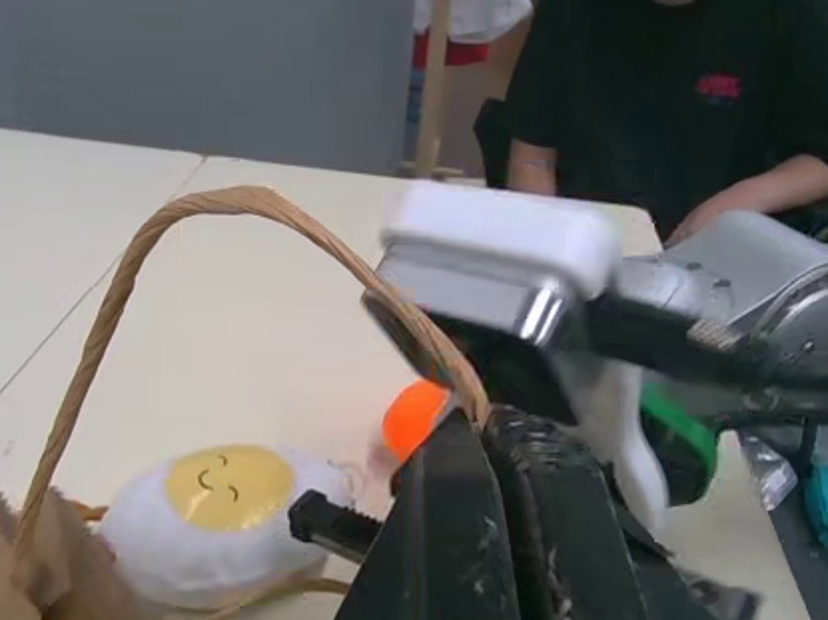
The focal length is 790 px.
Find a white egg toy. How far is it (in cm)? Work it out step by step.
Pixel: (198, 537)
Opposite edges: (203, 451), (253, 587)
Size in the image = √((253 − 203)² + (587 − 451)²) = 145 px
Real size ≈ 5.5 cm
Distance from the camera = focal length × real size / size in the image = 790 × 5.5 / 145 = 30.0 cm
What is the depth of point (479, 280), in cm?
14.6
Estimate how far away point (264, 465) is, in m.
0.303
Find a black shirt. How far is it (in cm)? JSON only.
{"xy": [673, 78], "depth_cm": 101.0}
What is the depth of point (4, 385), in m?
0.405
